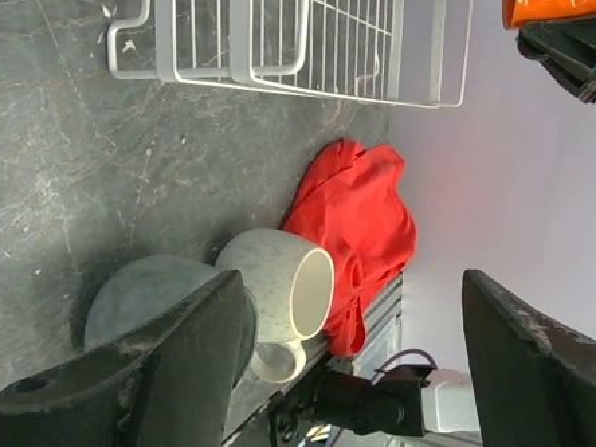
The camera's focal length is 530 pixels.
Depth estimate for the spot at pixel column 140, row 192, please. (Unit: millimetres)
about 383 millimetres

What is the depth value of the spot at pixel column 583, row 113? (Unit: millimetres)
about 704 millimetres

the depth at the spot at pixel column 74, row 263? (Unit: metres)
about 0.344 metres

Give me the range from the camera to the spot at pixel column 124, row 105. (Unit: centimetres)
about 36.1 centimetres

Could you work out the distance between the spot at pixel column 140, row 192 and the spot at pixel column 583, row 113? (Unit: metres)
about 0.625 metres

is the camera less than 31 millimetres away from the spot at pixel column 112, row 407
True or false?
false

